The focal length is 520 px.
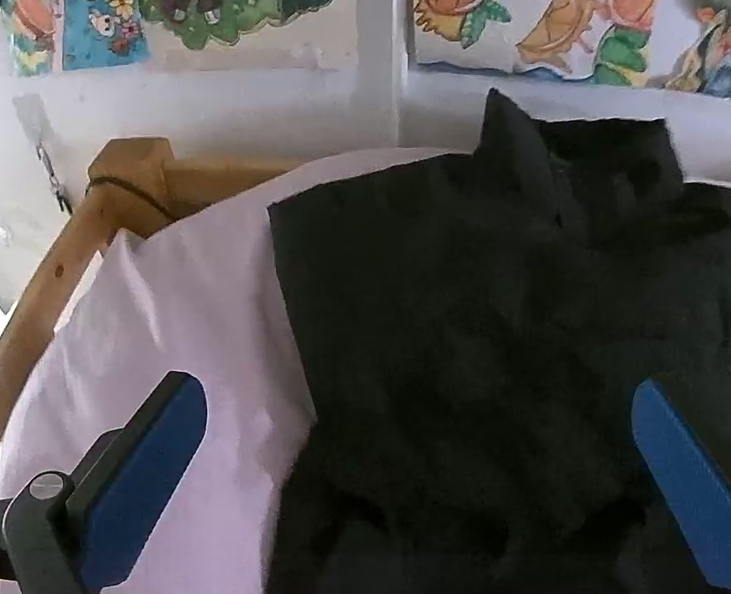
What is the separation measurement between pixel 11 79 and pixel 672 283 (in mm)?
831

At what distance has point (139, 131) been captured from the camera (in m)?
0.603

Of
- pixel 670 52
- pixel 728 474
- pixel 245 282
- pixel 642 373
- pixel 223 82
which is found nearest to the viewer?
pixel 728 474

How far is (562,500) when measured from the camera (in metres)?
0.289

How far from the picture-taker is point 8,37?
505 millimetres

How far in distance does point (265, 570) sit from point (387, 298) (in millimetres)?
194

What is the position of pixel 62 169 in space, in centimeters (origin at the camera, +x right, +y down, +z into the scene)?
(-47.1, -17.8, 67.2)

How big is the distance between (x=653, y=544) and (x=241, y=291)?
345 millimetres

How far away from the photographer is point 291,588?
0.820 ft

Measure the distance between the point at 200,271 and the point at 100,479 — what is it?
0.339 m

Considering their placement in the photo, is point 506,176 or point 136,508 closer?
point 136,508

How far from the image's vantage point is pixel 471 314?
34.5 cm

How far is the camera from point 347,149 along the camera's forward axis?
588mm

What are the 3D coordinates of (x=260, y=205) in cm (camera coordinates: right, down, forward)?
(-9.6, -8.1, 45.5)

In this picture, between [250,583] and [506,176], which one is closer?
[250,583]

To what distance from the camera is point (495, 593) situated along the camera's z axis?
263mm

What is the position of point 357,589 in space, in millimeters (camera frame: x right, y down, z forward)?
(-8, 162, 251)

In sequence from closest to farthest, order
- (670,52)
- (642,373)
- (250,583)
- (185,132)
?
1. (250,583)
2. (642,373)
3. (670,52)
4. (185,132)

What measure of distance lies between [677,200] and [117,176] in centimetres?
61.7

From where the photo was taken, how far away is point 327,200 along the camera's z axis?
0.394 metres

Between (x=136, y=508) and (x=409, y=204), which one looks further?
(x=409, y=204)

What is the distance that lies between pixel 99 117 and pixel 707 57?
2.486ft

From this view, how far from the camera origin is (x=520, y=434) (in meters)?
0.304
